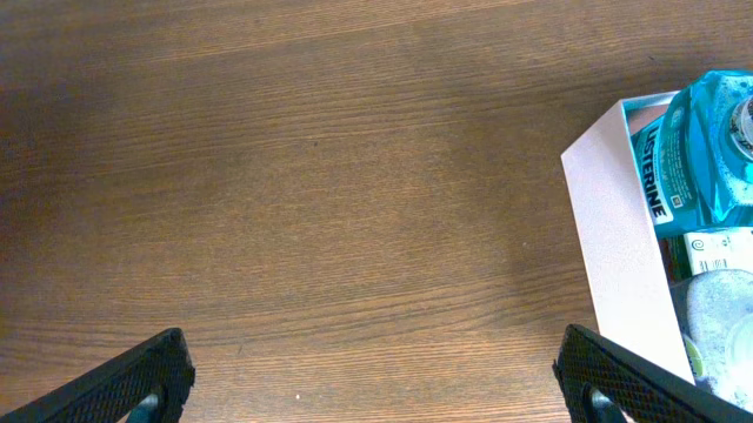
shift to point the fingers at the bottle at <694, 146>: Right by 15.1 centimetres; up by 2.1 centimetres
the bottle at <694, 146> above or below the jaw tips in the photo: Above
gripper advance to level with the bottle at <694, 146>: 10.5 centimetres
